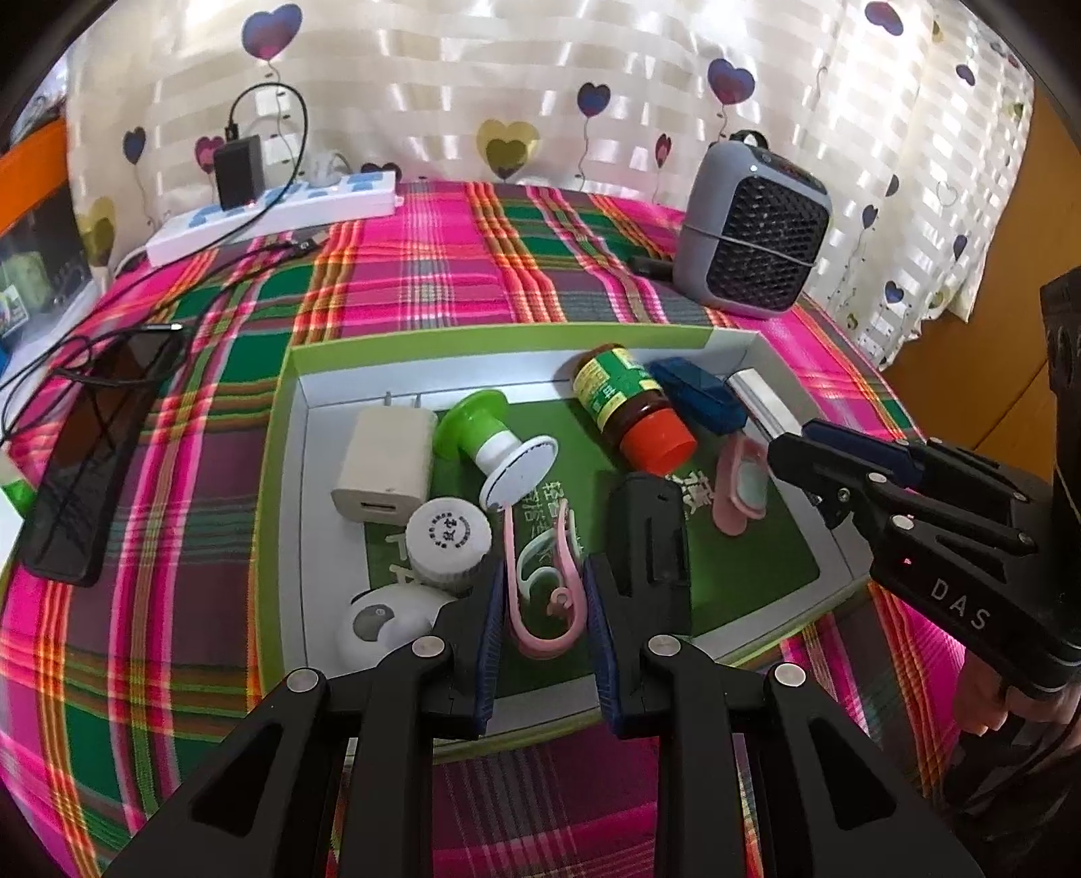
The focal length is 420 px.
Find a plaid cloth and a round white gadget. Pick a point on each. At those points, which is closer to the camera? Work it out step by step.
Plaid cloth: pixel (493, 257), depth: about 27.3 cm
Round white gadget: pixel (448, 535), depth: about 12.3 cm
Compare the depths: 12.3 < 27.3
Closer to the camera: round white gadget
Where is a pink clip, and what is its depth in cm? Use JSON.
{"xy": [568, 598], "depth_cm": 11.5}
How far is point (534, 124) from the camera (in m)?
0.340
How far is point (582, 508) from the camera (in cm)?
15.8
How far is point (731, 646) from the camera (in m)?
0.133
